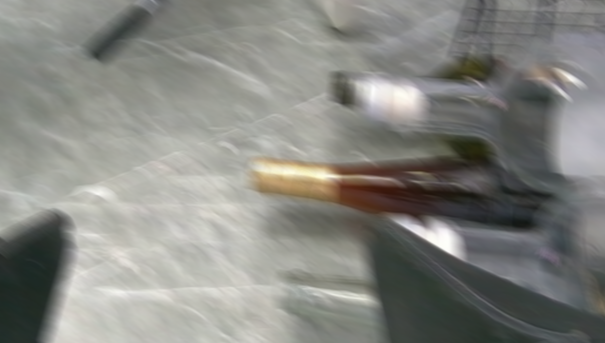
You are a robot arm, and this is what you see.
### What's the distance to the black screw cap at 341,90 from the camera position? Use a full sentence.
From the look of it, the black screw cap at 341,90 is 17.6 inches from the camera.

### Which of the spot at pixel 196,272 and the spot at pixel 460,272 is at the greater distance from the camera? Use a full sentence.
Between the spot at pixel 196,272 and the spot at pixel 460,272, the one lying at greater depth is the spot at pixel 196,272.

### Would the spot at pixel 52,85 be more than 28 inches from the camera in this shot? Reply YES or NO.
NO

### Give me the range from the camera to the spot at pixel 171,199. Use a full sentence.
From the look of it, the spot at pixel 171,199 is 18.0 inches from the camera.

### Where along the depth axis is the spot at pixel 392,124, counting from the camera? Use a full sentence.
The spot at pixel 392,124 sits 12.2 inches from the camera.

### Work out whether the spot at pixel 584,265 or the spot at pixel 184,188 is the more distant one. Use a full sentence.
In terms of distance to the camera, between the spot at pixel 584,265 and the spot at pixel 184,188 the larger belongs to the spot at pixel 184,188.

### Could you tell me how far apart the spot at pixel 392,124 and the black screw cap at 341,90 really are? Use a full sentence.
The actual distance between the spot at pixel 392,124 and the black screw cap at 341,90 is close to 5.7 inches.

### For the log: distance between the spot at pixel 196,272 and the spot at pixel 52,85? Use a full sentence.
Taking depth into account, the spot at pixel 196,272 and the spot at pixel 52,85 are 10.9 inches apart.

